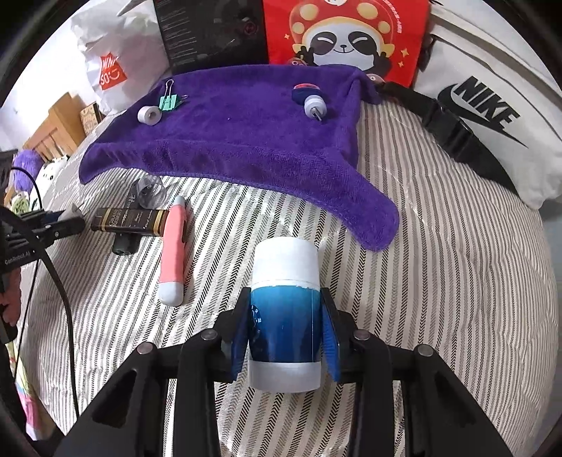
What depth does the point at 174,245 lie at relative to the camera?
0.138 metres

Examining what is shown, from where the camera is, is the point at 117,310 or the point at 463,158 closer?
the point at 117,310

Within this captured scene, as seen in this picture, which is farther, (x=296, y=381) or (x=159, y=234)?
(x=159, y=234)

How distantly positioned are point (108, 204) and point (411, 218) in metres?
0.304

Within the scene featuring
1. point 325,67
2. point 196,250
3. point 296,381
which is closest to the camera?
point 296,381

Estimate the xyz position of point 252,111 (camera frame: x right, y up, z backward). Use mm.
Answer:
(-40, 152, -224)

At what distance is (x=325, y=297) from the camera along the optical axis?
101 mm

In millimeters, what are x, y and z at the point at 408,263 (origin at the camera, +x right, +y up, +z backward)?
(86, -17, -133)

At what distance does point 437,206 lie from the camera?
0.154 m

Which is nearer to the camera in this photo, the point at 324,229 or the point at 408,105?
the point at 324,229

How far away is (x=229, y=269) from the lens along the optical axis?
139 millimetres

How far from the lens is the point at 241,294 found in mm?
105

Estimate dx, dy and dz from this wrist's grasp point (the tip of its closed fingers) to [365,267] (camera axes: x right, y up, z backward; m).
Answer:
(0.052, 0.018, -0.005)

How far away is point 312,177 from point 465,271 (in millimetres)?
142

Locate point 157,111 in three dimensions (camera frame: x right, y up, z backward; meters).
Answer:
(-0.188, 0.185, -0.234)

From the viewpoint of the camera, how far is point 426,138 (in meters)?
0.205

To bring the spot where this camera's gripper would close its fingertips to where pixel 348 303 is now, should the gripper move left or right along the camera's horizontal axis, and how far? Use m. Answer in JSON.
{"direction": "right", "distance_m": 0.037}

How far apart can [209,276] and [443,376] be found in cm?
14.0

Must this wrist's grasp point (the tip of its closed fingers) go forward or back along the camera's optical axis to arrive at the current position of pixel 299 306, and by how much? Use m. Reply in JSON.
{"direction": "back", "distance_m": 0.037}

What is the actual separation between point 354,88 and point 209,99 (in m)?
0.205

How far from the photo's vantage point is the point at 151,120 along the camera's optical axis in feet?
0.767

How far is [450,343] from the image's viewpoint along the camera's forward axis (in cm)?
10.2

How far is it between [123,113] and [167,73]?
17.2 cm

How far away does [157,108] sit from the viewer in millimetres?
231

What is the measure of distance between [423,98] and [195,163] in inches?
12.20

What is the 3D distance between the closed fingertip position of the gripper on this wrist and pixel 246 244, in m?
0.046

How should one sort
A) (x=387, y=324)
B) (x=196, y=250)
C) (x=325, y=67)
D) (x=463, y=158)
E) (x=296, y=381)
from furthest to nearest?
(x=325, y=67) → (x=463, y=158) → (x=196, y=250) → (x=387, y=324) → (x=296, y=381)
